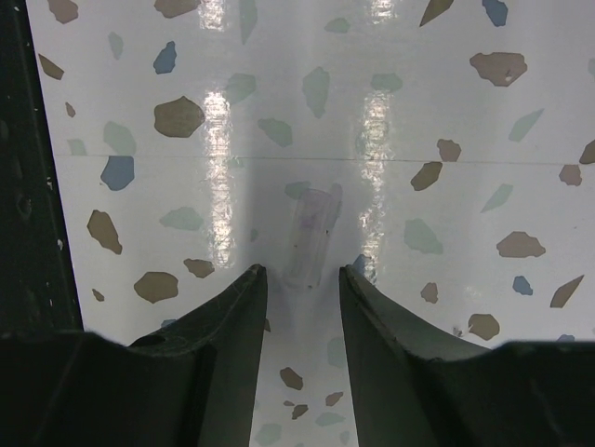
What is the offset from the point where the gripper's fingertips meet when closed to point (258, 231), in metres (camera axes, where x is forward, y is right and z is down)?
(0.001, -0.017, -0.017)

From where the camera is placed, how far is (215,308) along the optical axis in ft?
0.32

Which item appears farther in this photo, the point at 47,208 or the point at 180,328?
the point at 47,208

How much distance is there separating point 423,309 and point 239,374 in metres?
0.10

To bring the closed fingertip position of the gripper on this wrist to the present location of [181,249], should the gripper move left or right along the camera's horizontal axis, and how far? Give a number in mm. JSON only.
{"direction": "left", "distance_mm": 50}

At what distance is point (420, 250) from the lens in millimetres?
153

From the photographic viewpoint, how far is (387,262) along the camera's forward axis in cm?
15.5

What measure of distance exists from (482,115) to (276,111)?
0.257ft

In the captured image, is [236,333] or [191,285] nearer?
[236,333]

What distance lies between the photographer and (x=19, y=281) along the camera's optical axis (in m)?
0.15

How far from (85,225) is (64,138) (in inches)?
1.38

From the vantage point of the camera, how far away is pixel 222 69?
0.13 meters

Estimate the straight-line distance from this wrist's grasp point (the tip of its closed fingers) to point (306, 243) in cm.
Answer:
1.2

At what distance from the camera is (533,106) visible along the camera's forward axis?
0.14 metres

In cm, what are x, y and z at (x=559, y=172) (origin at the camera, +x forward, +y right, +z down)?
(14.4, 10.2, -2.3)

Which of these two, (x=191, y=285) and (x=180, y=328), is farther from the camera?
(x=191, y=285)

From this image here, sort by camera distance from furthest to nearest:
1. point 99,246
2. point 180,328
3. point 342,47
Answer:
1. point 99,246
2. point 342,47
3. point 180,328

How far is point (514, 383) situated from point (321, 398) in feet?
0.52

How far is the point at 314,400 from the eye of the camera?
175mm

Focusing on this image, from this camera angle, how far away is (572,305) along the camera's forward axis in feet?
0.53

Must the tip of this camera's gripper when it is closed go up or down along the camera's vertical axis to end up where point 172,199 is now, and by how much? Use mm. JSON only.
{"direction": "up", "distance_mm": 30}

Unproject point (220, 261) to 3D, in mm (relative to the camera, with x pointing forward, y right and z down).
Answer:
(154, -35, 13)

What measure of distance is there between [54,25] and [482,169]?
167 mm

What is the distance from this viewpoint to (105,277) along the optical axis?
0.509ft

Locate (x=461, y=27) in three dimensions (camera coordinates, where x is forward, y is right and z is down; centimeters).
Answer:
(12.9, 5.6, -7.2)

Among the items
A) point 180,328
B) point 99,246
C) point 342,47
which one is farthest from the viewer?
point 99,246

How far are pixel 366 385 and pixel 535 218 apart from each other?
11.1 centimetres
